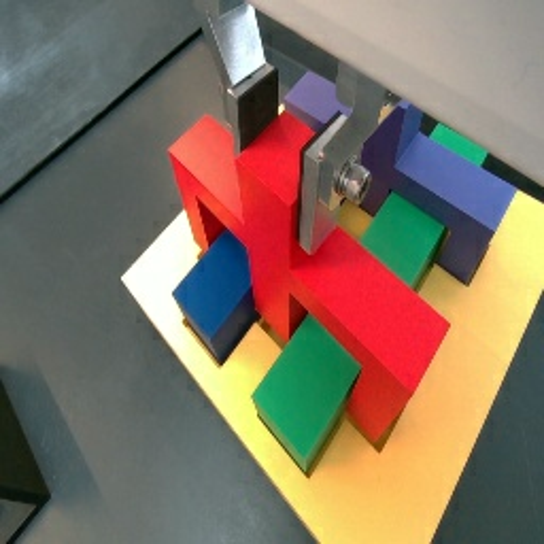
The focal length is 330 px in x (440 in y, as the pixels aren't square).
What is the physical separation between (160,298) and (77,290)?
0.429ft

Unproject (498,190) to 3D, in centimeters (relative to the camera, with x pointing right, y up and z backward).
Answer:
(13.5, 3.6, -19.1)

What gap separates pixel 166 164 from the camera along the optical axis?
369 mm

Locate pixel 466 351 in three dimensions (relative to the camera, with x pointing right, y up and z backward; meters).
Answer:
(0.120, -0.036, -0.197)

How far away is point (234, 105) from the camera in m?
0.130

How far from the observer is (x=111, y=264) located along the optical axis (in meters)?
0.322

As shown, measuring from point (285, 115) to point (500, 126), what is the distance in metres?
0.102

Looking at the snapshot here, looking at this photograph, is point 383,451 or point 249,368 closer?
point 383,451

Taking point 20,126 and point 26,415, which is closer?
point 26,415

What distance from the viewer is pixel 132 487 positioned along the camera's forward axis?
0.782 ft

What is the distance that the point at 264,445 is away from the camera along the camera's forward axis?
189mm

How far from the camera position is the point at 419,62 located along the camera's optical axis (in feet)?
0.214

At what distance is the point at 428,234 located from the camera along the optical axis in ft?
0.661

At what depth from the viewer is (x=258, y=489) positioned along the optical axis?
0.228m

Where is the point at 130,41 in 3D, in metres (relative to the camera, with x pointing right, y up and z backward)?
(-0.177, 0.226, -0.430)

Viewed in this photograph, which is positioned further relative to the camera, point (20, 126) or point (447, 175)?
point (20, 126)

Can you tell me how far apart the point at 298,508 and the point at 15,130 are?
427 millimetres

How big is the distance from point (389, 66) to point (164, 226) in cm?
29.3

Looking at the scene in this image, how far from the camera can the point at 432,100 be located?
6.7cm

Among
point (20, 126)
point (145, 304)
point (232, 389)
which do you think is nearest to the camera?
point (232, 389)

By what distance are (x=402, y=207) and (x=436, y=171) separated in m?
0.025

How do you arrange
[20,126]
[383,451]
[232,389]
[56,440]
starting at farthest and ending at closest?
[20,126] → [56,440] → [232,389] → [383,451]

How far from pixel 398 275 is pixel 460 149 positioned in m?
0.094
